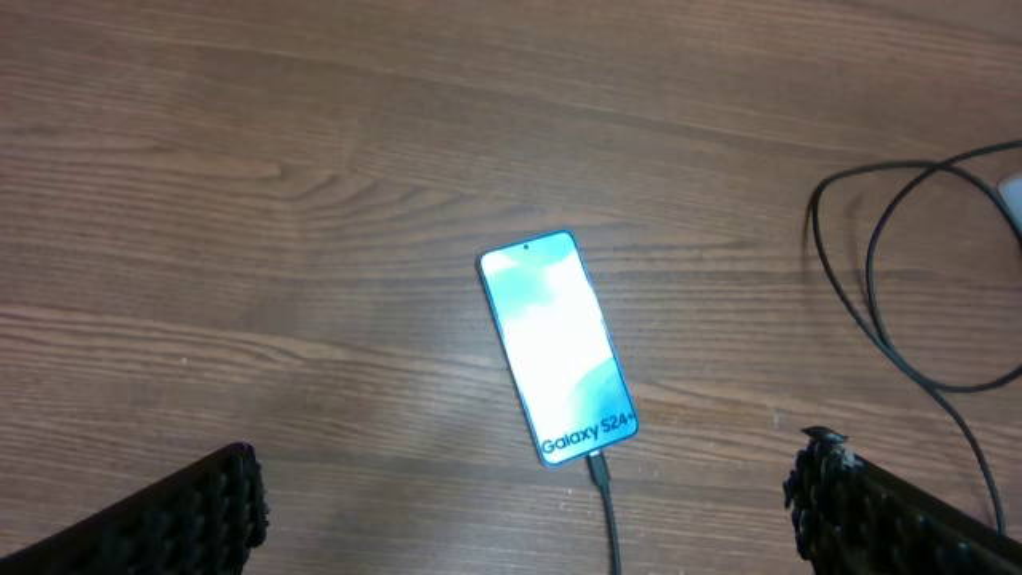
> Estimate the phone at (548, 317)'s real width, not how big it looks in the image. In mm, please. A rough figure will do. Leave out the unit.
73
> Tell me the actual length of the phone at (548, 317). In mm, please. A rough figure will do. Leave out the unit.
156
